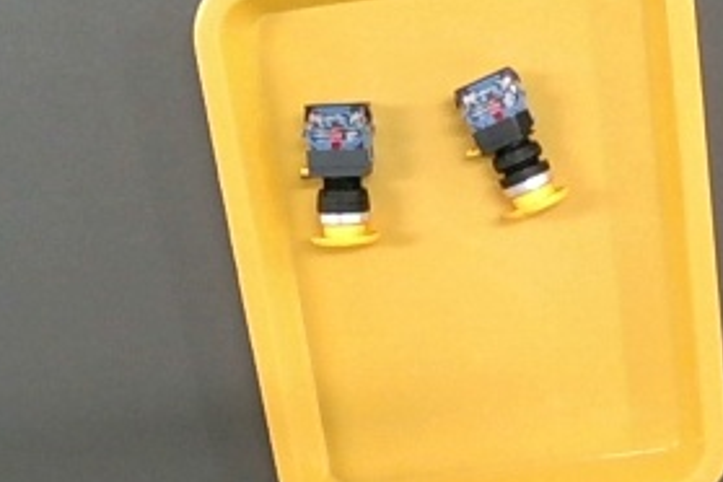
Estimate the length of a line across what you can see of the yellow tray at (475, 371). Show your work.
Actual span ≈ 26.4 cm
Opposite edges: (236, 258), (707, 204)
Span in pixels = √((707 - 236)² + (258 - 204)²) = 474 px
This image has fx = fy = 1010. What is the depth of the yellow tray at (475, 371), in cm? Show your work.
Distance = focal length · actual span / span in pixels = 1010 · 26.4 / 474 = 56.3 cm
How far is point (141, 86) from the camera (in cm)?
57.6
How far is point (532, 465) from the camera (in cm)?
61.7
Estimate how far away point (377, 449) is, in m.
0.617
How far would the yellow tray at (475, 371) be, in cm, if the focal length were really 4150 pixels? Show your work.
Distance = focal length · actual span / span in pixels = 4150 · 26.4 / 474 = 231.1 cm
